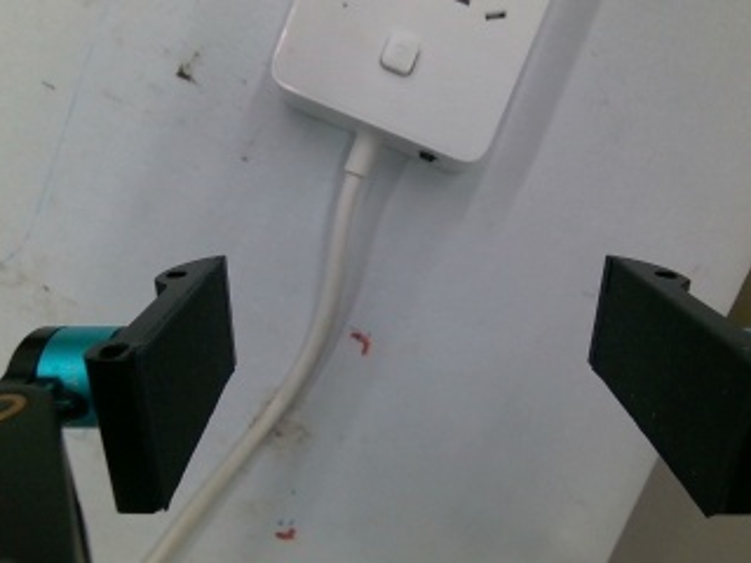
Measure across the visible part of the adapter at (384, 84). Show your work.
Real size ≈ 8.5 cm
Edge pixels: (280, 84), (512, 84)
Size in the image = 512 - 280 = 232 px
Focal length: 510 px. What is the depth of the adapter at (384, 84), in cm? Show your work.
Distance = focal length · real size / size in the image = 510 · 8.5 / 232 = 18.7 cm
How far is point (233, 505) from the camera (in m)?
0.233
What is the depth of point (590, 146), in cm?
21.7
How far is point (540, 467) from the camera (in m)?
0.232
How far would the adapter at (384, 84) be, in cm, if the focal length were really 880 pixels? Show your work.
Distance = focal length · real size / size in the image = 880 · 8.5 / 232 = 32.2 cm
